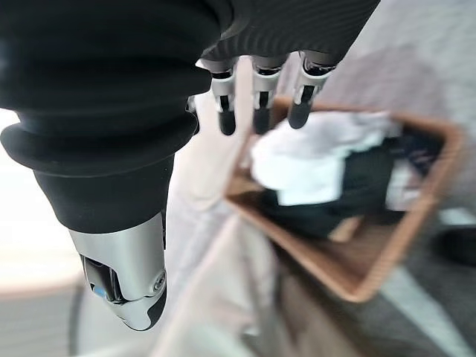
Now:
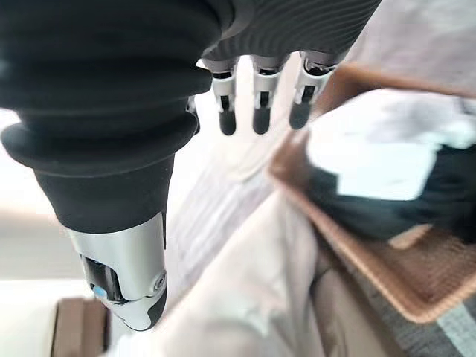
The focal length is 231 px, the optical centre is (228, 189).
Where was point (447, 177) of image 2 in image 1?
[356, 176]
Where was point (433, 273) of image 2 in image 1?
[369, 256]
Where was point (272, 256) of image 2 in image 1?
[238, 275]
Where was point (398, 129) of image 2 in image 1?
[313, 145]
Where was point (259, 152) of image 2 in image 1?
[217, 181]
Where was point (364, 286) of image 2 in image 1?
[320, 284]
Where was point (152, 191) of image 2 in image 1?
on the gripper
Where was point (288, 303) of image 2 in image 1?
[259, 314]
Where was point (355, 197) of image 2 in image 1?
[296, 206]
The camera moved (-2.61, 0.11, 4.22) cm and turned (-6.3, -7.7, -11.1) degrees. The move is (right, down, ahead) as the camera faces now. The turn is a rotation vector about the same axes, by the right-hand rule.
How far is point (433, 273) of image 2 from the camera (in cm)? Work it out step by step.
Match in image 1: (369, 256)
Lens distortion: small
Corrected for the turn = (369, 256) rotated by (6.3, 7.7, 11.1) degrees = (395, 264)
Shift in x = 395 − 433 = -38 px
Pixels from centre = 395 − 228 = 167 px
Depth = (focal length × move right − pixels from centre × move ahead) ÷ shift = (231 × (-2.61) − 167 × 4.22) ÷ (-38) = (-602.91 − 704.74) ÷ (-38) = -1307.65 ÷ (-38) = 34.4 cm
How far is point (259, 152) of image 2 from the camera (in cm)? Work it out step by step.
Match in image 1: (217, 181)
Lens distortion: small
Corrected for the turn = (217, 181) rotated by (6.3, 7.7, 11.1) degrees = (252, 156)
Shift in x = 252 − 259 = -7 px, too small to triangulate
Estimated depth ≈ 92.7 cm
